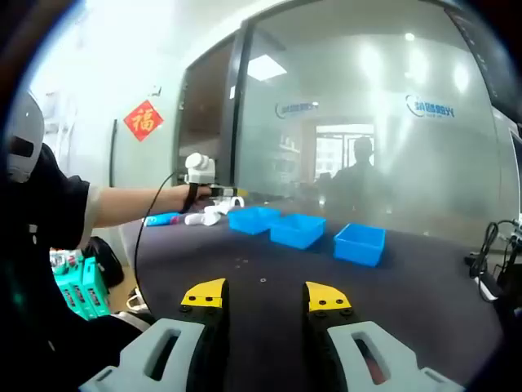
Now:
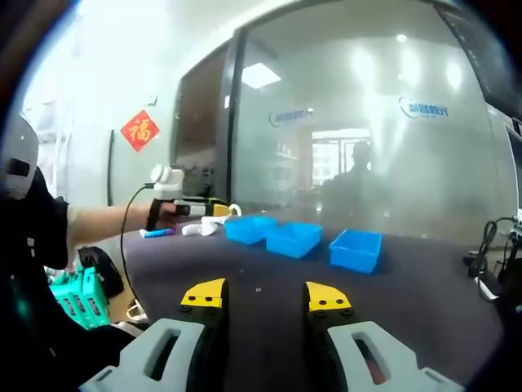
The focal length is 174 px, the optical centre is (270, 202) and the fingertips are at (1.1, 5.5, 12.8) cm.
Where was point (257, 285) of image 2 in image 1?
[261, 275]
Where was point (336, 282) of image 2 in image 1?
[337, 280]
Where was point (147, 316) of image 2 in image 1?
[147, 306]
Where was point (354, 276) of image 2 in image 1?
[357, 270]
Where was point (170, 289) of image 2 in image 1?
[172, 280]
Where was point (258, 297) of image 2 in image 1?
[261, 289]
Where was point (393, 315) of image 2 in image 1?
[394, 311]
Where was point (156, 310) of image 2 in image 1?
[157, 301]
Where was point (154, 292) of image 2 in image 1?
[157, 283]
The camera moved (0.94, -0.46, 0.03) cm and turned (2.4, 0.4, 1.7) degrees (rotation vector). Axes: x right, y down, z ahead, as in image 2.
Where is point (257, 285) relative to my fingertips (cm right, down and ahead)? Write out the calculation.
Same point in image 1: (261, 275)
Lens distortion: small
Without the rotation = (261, 275) rotated by (-2.4, -0.4, -1.7) degrees = (262, 284)
Disparity in x = 262 − 257 = 5 px, too small to triangulate
Estimated depth ≈ 30.2 cm
Right of the camera ≈ -2.4 cm
Down from the camera ≈ 15.7 cm
Offset = (right, down, depth) − fingertips = (-2.4, 15.7, 30.2) − (1.1, 5.5, 12.8) = (-3.5, 10.2, 17.4) cm
Would the fingertips close on that exact spot? no
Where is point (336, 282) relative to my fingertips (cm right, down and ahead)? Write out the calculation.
Same point in image 1: (337, 280)
Lens distortion: too large to triangulate
Estimated depth ≈ 29.8 cm
Right of the camera ≈ 13.1 cm
Down from the camera ≈ 16.0 cm
Offset = (right, down, depth) − fingertips = (13.1, 16.0, 29.8) − (1.1, 5.5, 12.8) = (12.0, 10.5, 17.0) cm
Would the fingertips close on that exact spot? no
